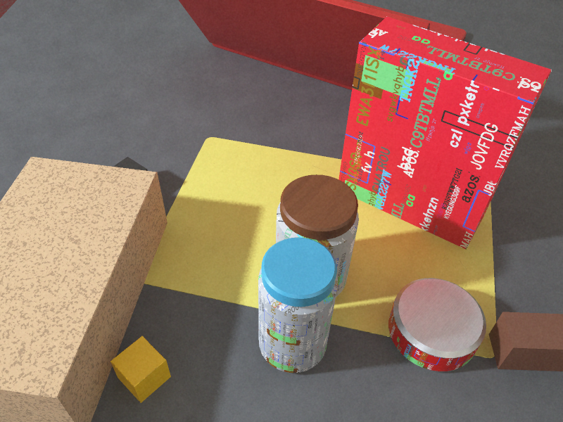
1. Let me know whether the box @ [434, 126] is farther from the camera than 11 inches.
yes
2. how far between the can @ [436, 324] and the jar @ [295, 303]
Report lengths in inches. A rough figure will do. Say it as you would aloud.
six inches
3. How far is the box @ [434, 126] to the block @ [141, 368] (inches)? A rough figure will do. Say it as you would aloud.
fourteen inches
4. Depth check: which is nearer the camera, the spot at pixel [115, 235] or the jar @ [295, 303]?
the jar @ [295, 303]
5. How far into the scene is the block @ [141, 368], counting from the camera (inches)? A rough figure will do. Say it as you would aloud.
eighteen inches
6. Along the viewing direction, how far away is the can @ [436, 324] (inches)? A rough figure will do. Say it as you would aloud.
nineteen inches
